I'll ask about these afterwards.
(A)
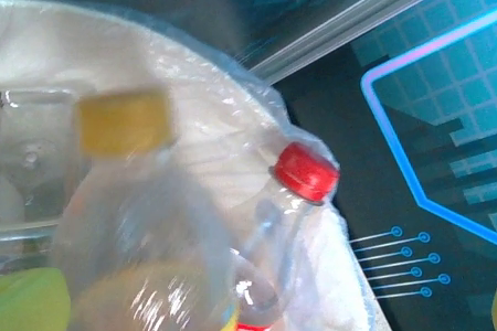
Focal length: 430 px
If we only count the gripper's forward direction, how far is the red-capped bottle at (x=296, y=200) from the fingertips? 10.7 cm
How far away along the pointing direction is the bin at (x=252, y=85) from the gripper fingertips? 13.8 cm
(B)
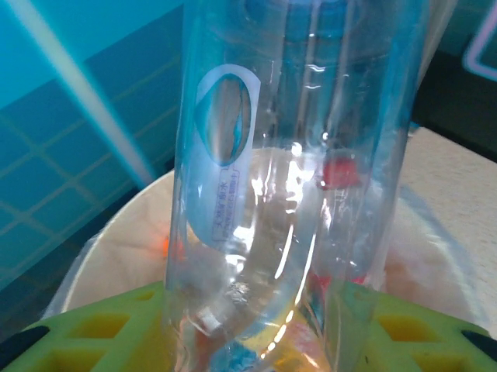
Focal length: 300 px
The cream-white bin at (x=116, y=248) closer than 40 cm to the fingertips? Yep
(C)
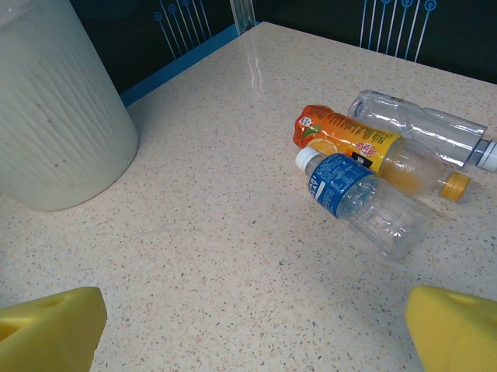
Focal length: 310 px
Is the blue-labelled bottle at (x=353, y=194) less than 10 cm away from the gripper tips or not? Nope
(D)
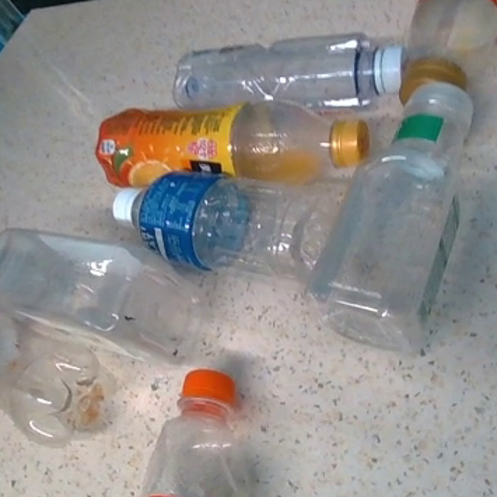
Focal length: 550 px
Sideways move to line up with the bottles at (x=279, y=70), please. Right by 3.3 cm
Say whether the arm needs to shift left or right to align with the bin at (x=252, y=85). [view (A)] Left
